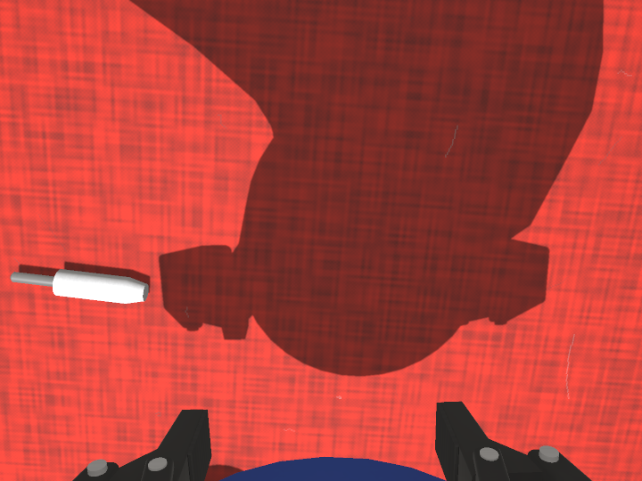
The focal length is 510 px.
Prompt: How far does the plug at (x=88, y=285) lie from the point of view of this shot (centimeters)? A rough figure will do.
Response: 19 cm

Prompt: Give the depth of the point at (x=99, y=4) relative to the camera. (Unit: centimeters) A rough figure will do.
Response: 18 cm

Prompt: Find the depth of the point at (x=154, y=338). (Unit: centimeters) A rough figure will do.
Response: 21 cm

